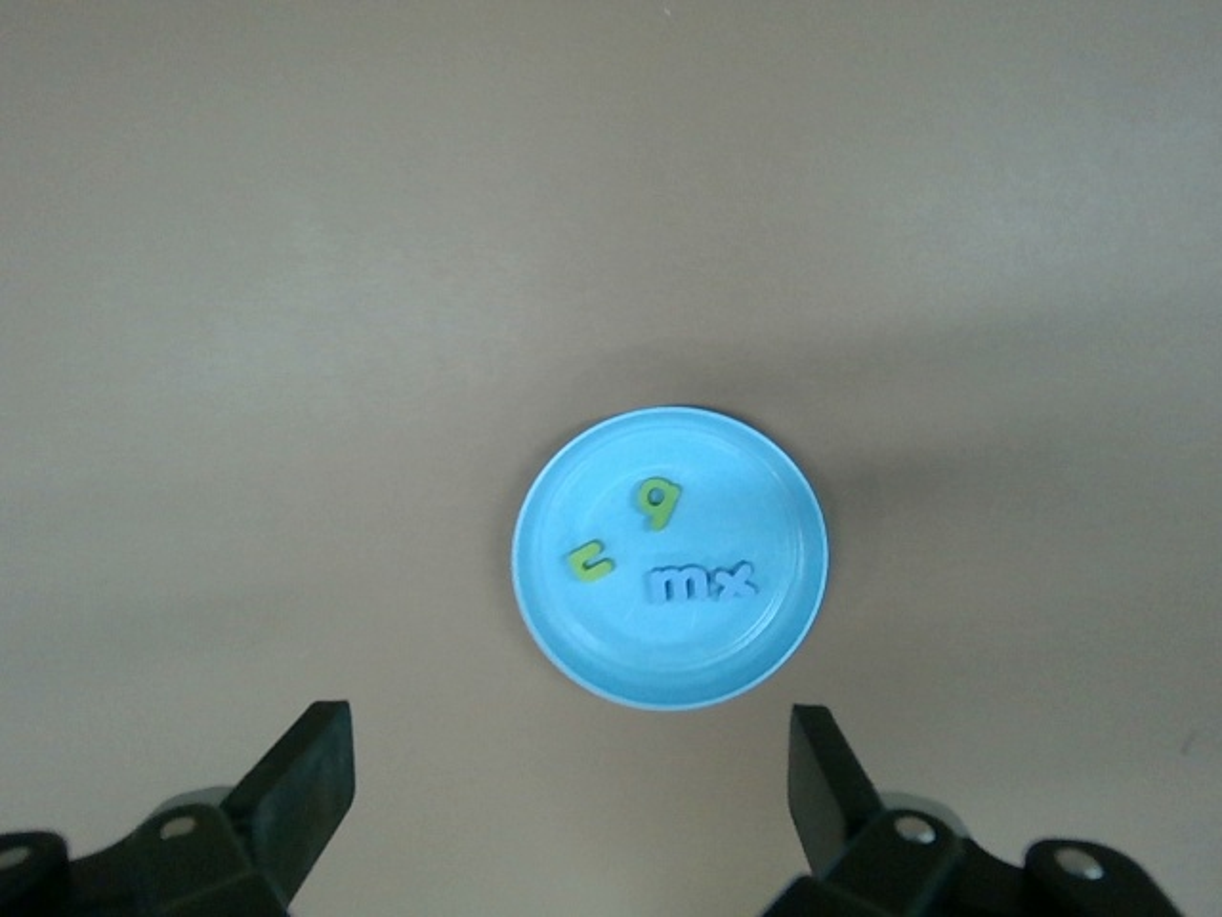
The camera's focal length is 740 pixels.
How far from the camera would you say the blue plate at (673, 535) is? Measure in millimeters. 490mm
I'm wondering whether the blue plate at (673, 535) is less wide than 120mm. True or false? false
